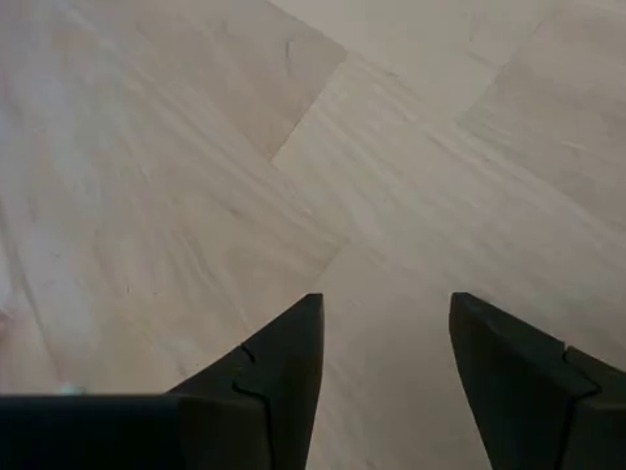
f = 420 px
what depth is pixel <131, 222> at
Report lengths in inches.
7.7
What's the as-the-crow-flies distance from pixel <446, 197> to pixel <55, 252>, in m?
0.201
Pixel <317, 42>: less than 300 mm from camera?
Yes.
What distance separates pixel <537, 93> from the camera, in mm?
108
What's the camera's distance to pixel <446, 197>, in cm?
11.6
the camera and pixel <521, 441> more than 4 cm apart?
Yes.
